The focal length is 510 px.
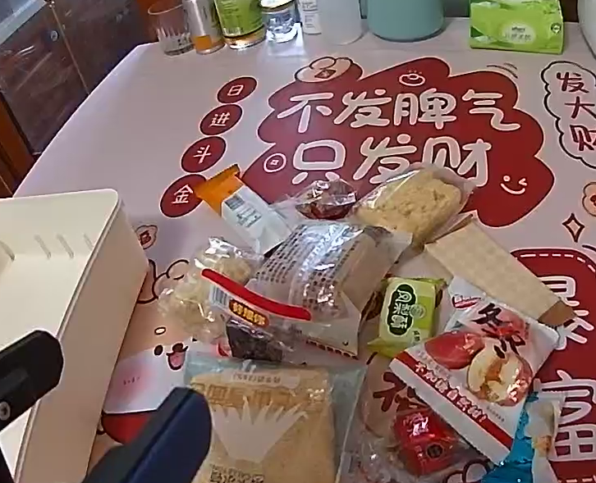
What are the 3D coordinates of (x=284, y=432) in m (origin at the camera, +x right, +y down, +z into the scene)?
(-0.013, 0.124, 0.314)

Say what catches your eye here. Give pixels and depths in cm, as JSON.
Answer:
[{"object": "red apple bag", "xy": [477, 362], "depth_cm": 28.8}, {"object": "small green packet", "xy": [406, 313], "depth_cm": 36.8}]

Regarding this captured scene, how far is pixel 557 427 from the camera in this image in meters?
0.285

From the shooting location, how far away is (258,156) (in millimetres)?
558

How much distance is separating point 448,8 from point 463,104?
0.279 m

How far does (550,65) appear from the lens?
0.572 meters

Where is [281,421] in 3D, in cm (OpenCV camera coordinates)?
(-1.5, 11.8, 31.9)

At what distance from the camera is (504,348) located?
0.287 m

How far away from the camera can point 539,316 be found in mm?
341

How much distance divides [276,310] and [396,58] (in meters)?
0.446

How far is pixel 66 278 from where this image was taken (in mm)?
501

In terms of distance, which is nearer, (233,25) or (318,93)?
(318,93)

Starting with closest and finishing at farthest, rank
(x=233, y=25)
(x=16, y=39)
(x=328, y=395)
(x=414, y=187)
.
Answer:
(x=328, y=395) → (x=414, y=187) → (x=233, y=25) → (x=16, y=39)

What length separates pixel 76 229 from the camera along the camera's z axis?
19.01 inches

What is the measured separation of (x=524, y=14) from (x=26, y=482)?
2.381 feet

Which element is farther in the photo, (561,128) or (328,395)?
(561,128)

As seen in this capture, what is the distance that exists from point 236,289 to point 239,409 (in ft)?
0.274

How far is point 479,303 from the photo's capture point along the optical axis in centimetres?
32.7
